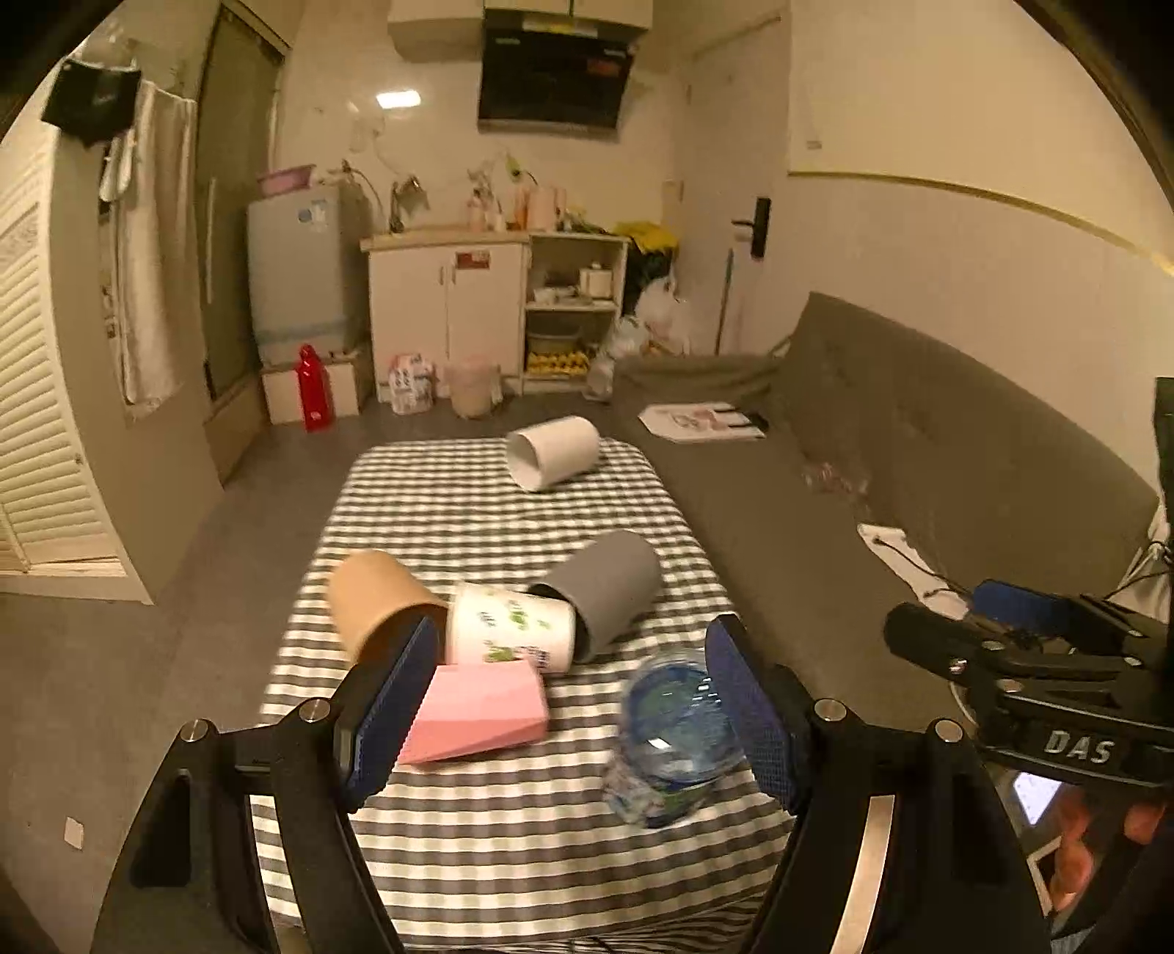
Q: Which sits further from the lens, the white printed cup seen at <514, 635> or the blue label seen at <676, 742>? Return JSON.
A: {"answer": "white printed cup"}
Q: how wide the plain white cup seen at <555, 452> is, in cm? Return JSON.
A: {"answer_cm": 7.3}
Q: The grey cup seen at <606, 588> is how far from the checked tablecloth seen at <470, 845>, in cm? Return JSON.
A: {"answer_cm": 20.0}
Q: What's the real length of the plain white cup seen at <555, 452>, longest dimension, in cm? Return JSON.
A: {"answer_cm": 12.1}
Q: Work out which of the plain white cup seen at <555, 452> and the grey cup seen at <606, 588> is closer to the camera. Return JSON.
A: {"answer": "grey cup"}
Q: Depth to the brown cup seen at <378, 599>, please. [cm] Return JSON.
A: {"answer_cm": 26.5}
